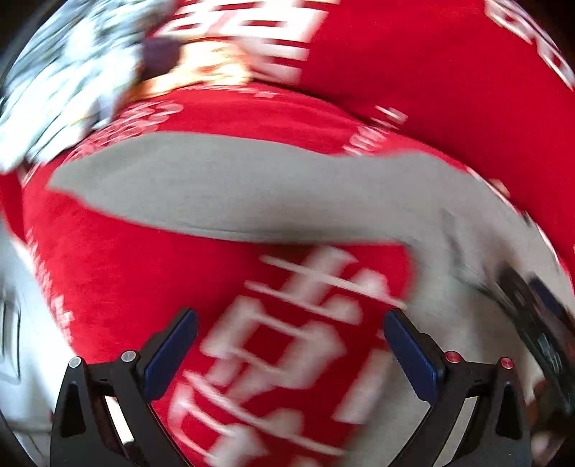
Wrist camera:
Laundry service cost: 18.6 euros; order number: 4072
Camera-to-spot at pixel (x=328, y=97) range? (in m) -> 0.321 meters
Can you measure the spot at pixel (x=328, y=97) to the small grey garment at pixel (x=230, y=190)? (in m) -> 0.279 meters
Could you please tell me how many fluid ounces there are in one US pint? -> There are 16 US fluid ounces in one US pint.
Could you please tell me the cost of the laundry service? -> 18.6 euros
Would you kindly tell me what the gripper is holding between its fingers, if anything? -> Nothing; its fingers are open.
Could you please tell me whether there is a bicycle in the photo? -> No, there isn't.
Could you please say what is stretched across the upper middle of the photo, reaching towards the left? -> Part of a grey garment
